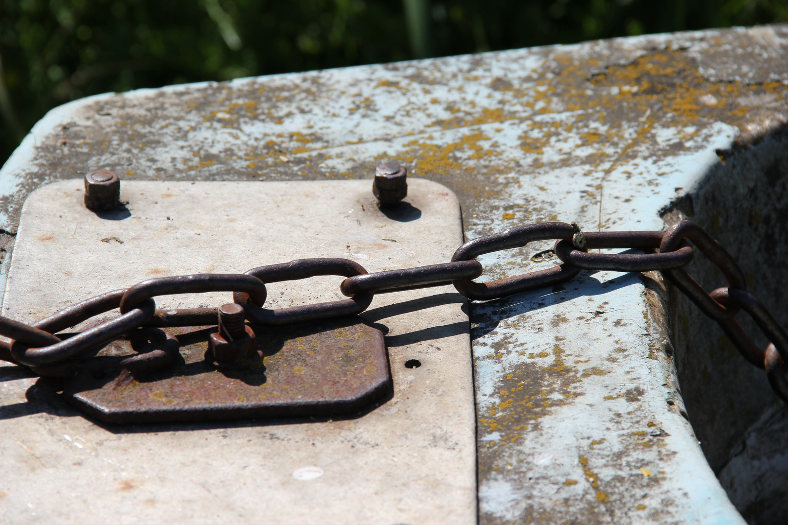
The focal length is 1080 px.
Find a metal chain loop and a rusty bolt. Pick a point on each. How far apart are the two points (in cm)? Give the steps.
Metal chain loop: pixel (622, 258), depth ~ 49.0 cm
Rusty bolt: pixel (233, 339), depth ~ 45.3 cm
Gap in the image plane ~ 17.4 cm
Depth gap = 49.0 - 45.3 = 3.7 cm
Distance = sqrt(gap in the image plane**2 + depth gap**2) = sqrt(17.4**2 + 3.7**2) = 17.8 cm
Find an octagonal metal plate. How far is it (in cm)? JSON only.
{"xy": [254, 390], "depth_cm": 44.6}
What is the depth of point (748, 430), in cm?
64.3
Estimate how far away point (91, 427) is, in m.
0.437
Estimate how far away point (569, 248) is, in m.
0.499
